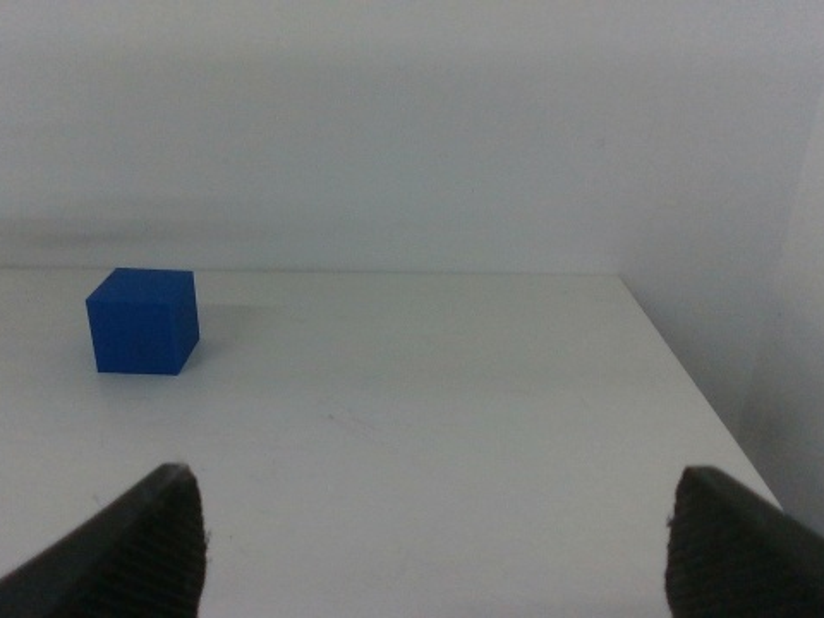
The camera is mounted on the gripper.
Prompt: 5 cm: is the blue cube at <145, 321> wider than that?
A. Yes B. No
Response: A

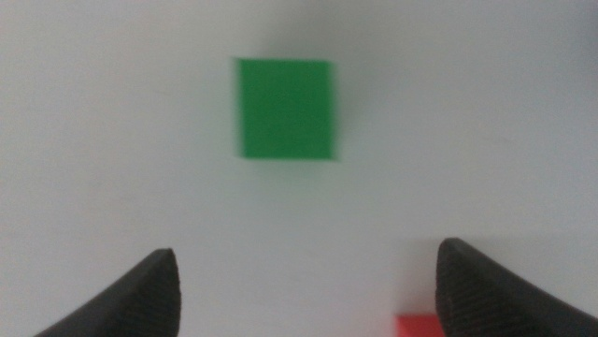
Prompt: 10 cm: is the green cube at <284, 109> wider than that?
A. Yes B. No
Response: B

